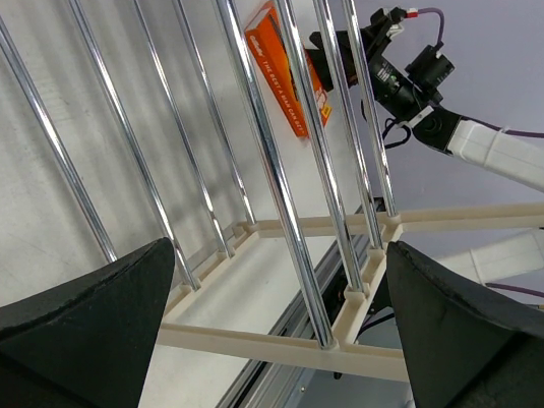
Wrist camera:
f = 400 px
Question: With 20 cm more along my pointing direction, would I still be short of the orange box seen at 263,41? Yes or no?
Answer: yes

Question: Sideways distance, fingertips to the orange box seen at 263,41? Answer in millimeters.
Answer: left by 41 mm

